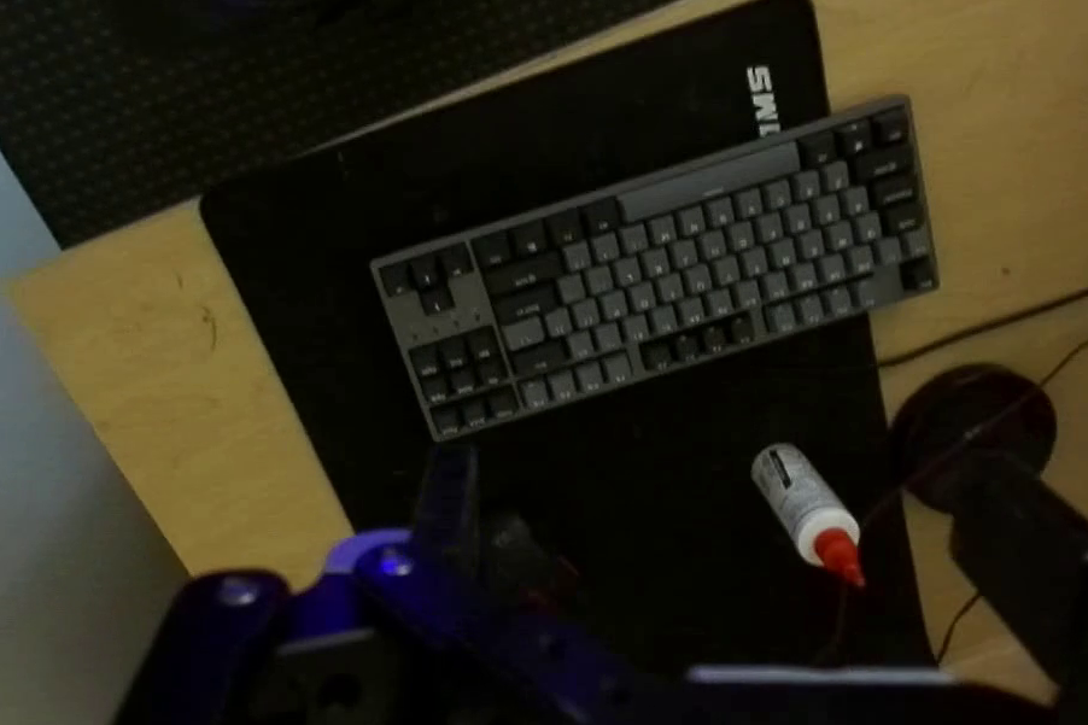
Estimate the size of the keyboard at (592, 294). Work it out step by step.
True span: about 36.0 cm
Opposite edges: (402, 354), (923, 190)
Apparent span = sqrt((923 - 402)^2 + (354 - 190)^2) = 546 px
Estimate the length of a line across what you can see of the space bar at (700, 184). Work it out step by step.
True span: about 11.8 cm
Opposite edges: (621, 209), (798, 155)
Apparent span = sqrt((798 - 621)^2 + (209 - 155)^2) = 185 px
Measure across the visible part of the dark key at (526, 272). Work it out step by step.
True span: about 5.2 cm
Opposite edges: (486, 284), (563, 263)
Apparent span = sqrt((563 - 486)^2 + (284 - 263)^2) = 80 px
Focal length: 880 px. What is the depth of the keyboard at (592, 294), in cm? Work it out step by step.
Distance from the camera = focal length * true span / apparent span = 880 * 36.0 / 546 = 58.0 cm
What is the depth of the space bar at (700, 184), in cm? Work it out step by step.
Distance from the camera = focal length * true span / apparent span = 880 * 11.8 / 185 = 56.1 cm
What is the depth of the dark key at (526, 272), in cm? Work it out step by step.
Distance from the camera = focal length * true span / apparent span = 880 * 5.2 / 80 = 57.2 cm
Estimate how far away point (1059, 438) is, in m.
0.70
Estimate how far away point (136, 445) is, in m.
0.63
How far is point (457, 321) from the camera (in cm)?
58.9
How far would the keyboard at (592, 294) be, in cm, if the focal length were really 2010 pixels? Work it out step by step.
Distance from the camera = focal length * true span / apparent span = 2010 * 36.0 / 546 = 132.5 cm
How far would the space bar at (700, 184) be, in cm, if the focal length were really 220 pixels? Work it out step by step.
Distance from the camera = focal length * true span / apparent span = 220 * 11.8 / 185 = 14.0 cm
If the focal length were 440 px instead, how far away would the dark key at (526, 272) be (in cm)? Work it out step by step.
Distance from the camera = focal length * true span / apparent span = 440 * 5.2 / 80 = 28.6 cm
